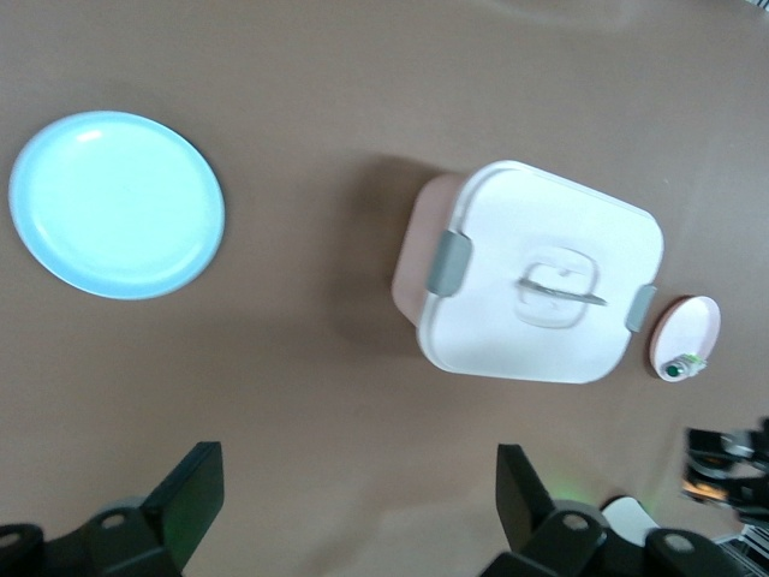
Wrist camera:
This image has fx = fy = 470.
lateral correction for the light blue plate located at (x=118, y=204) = Left.
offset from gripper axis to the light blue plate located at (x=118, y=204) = Left 26.5 centimetres, up 12.5 centimetres.
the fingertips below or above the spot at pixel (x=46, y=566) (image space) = Above.
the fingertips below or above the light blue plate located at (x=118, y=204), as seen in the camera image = Below.
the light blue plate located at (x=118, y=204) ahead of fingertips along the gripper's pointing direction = 31.7 centimetres.
